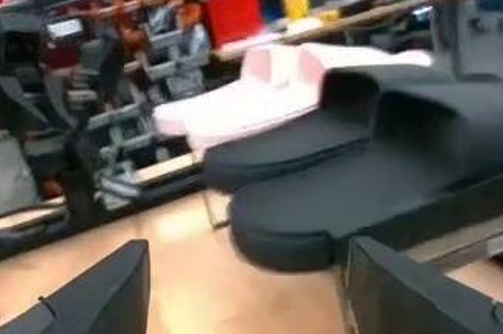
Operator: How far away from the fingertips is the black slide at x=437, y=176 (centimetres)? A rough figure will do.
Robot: 18 centimetres.
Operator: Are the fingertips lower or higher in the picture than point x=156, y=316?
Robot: Higher.
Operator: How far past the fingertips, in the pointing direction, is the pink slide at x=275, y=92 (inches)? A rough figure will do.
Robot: 16 inches.
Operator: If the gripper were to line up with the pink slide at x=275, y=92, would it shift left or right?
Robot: Right.
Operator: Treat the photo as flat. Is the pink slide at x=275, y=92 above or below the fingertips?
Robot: Above.
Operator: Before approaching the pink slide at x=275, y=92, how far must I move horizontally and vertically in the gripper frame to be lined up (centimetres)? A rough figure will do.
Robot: 7 centimetres to the right, 4 centimetres down.
